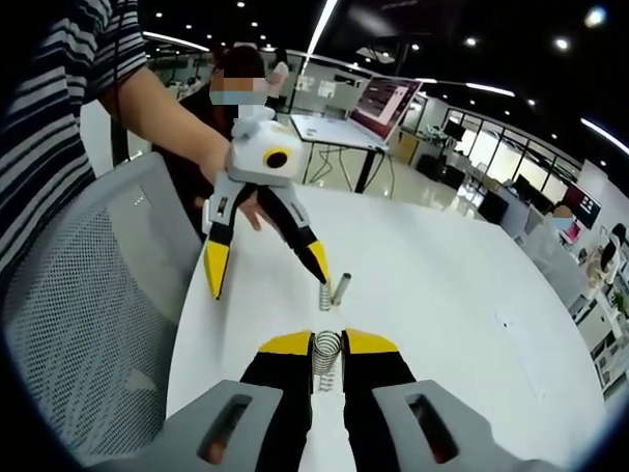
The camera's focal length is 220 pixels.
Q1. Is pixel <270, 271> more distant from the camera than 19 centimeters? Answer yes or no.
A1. yes

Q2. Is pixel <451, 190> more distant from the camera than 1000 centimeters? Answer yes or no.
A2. no

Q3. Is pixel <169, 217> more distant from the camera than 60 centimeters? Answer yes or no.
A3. no

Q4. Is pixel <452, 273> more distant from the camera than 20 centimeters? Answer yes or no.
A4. yes

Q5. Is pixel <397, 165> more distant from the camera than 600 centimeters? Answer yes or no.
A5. no

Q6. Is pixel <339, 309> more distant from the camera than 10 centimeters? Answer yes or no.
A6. yes

